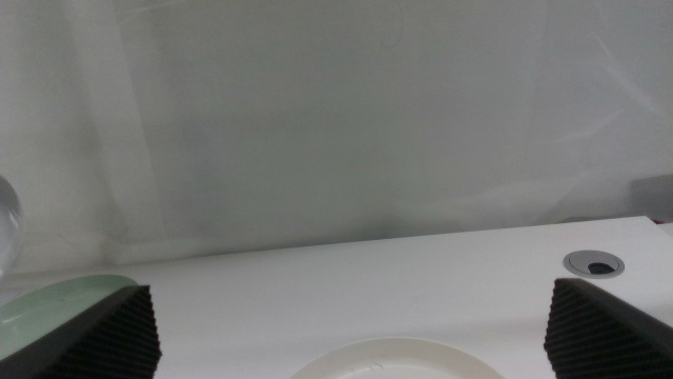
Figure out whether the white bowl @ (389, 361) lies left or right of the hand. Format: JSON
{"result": "right"}
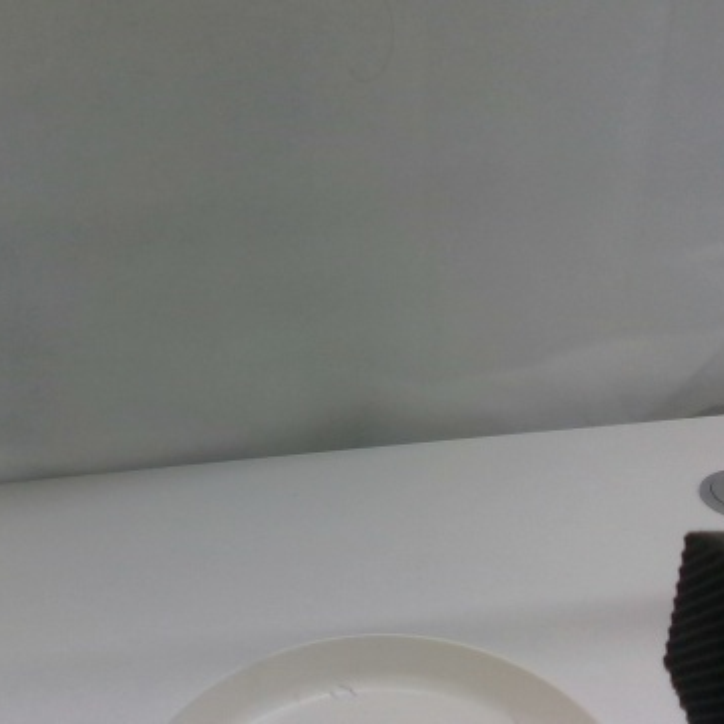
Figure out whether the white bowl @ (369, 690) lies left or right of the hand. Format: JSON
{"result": "right"}
